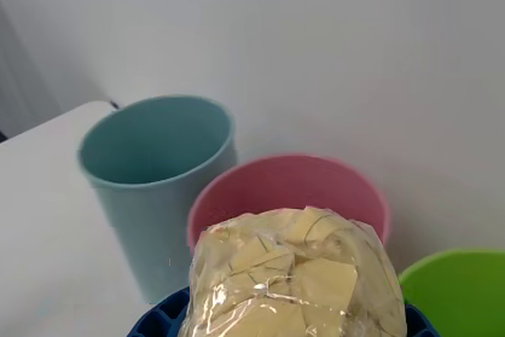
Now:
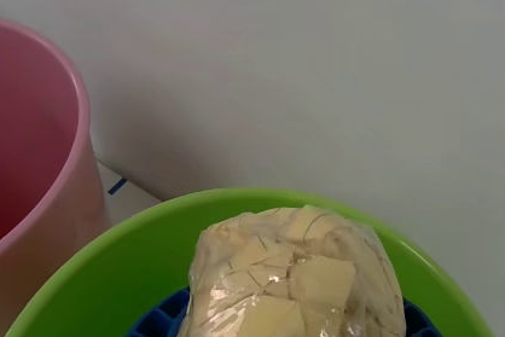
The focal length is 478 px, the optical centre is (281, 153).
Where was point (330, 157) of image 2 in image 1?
out of view
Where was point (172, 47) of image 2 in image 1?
[404, 170]
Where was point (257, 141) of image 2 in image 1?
[461, 230]
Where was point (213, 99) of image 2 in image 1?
[430, 202]
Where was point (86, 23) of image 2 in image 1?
[344, 155]
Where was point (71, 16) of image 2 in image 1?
[335, 151]
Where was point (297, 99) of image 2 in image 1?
[492, 202]
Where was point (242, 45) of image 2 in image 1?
[454, 169]
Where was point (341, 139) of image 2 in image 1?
out of view
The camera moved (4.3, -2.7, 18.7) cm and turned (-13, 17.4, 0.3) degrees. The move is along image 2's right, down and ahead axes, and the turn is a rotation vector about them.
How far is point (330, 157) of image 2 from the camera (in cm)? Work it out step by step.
Match in image 1: out of view, so can't triangulate
Estimated depth ≈ 27.3 cm
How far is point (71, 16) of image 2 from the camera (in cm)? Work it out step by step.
Match in image 1: (335, 151)
Lens distortion: small
Without the rotation = (335, 151) rotated by (13, -17.4, -0.3) degrees = (187, 39)
Disparity in x = 187 − 71 = 116 px
Pixels from centre = 187 − 281 = -94 px
Depth = (focal length × move right − pixels from centre × move ahead) / disparity = (478 × 4.3 − (-94) × 18.7) / 116 = (2055.4 − (-1757.8)) / 116 = 3813.2 / 116 = 32.9 cm
